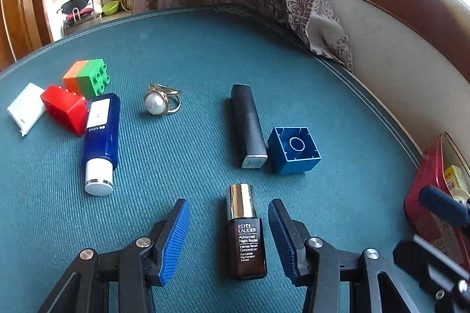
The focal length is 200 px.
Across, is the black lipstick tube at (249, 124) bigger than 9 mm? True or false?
True.
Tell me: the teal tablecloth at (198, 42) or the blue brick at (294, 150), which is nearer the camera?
blue brick
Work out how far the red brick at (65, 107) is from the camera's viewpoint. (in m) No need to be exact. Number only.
0.12
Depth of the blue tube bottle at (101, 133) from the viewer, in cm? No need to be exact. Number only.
12
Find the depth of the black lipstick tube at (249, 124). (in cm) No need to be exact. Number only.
15
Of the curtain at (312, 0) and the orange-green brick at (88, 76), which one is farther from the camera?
curtain
